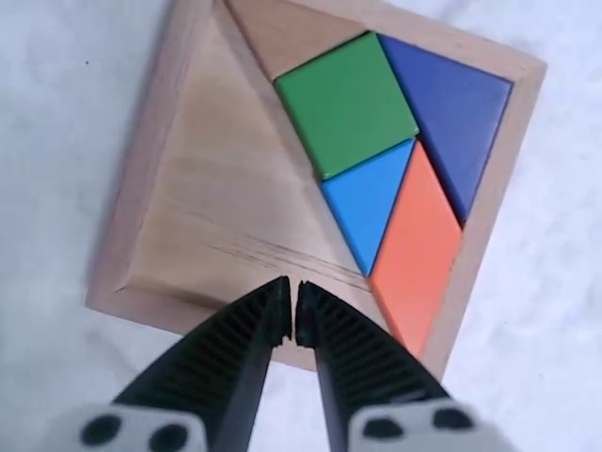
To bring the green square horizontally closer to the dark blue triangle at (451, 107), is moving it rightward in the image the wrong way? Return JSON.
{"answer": "no"}
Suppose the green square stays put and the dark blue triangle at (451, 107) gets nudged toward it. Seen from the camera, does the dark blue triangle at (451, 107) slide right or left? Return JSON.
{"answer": "left"}
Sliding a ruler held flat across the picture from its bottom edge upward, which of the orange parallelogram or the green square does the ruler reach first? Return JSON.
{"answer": "the orange parallelogram"}
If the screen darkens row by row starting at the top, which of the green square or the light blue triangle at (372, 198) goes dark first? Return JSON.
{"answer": "the green square"}
